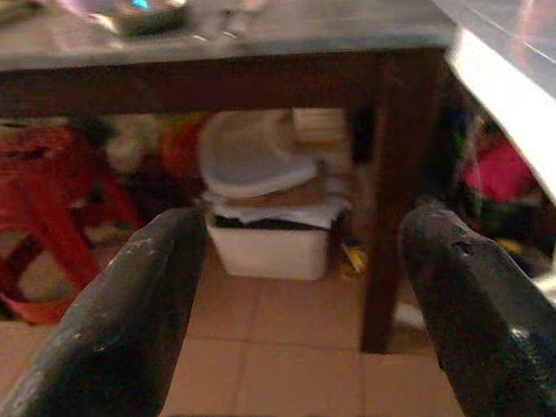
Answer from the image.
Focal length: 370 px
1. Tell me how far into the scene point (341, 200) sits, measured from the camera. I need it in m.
0.864 meters.
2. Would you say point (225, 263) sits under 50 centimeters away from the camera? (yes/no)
No.
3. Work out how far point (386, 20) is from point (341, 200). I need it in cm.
46.6 centimeters.
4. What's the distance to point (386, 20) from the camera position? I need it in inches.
17.9 inches.
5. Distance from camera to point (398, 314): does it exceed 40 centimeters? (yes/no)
Yes.
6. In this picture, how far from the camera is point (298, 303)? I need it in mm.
911 millimeters.
